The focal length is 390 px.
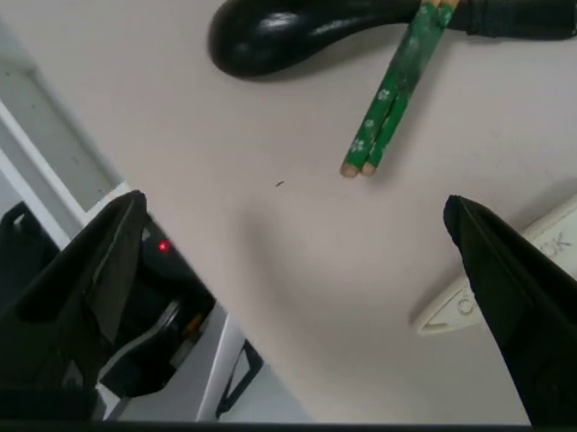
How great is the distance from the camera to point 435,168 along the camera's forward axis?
0.21 m

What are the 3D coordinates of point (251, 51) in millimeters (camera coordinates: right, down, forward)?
(-18, -83, 194)

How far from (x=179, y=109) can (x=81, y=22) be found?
0.07 m

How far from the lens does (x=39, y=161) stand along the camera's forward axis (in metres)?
0.50

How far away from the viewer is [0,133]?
480 millimetres

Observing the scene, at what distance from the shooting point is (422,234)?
0.21 m

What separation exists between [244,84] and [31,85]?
1.912ft

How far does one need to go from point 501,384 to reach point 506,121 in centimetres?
14.3

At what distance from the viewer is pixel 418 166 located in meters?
0.21

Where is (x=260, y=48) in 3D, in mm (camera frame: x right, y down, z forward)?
(-14, -83, 193)

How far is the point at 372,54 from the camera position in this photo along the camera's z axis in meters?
0.21

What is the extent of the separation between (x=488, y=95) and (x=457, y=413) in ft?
0.57

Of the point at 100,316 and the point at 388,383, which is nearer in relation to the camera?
the point at 100,316

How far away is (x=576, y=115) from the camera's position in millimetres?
217

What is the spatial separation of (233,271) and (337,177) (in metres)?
0.08

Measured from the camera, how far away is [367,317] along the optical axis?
0.701 feet

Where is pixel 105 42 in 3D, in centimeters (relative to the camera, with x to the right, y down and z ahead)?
(-10.0, -9.5, 20.8)

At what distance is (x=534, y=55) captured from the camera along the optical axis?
0.715 feet

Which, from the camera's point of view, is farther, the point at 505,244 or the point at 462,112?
the point at 462,112

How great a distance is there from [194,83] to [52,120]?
51.2 cm
